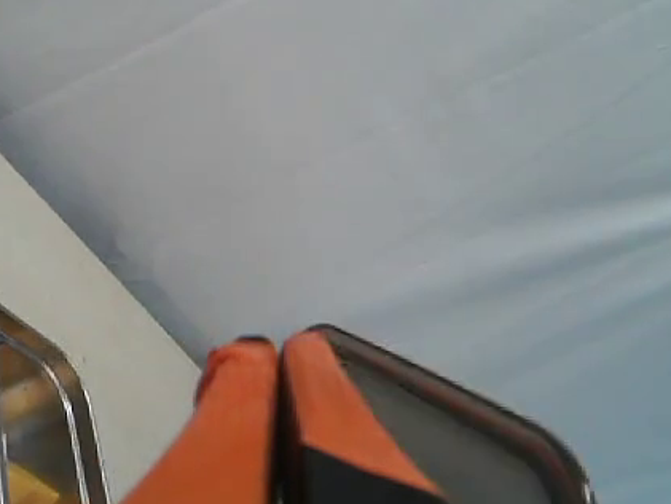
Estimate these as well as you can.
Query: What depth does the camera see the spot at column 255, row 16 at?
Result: 77.1 cm
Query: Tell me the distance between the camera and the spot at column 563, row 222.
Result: 110.4 cm
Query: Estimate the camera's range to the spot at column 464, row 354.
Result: 126.1 cm
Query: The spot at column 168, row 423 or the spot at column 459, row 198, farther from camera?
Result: The spot at column 459, row 198
